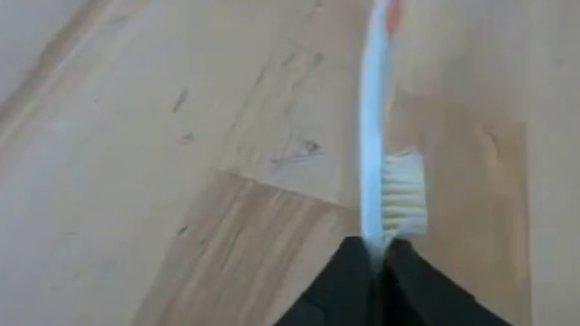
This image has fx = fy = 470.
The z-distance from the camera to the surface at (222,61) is 13.9 centimetres.
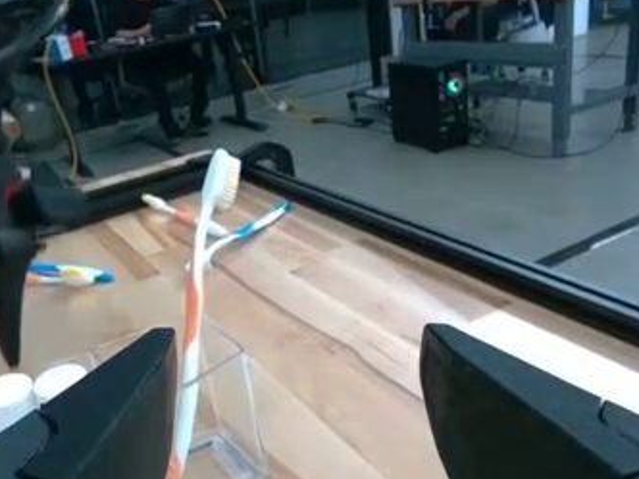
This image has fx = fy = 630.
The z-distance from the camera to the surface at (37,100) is 442.9 centimetres.
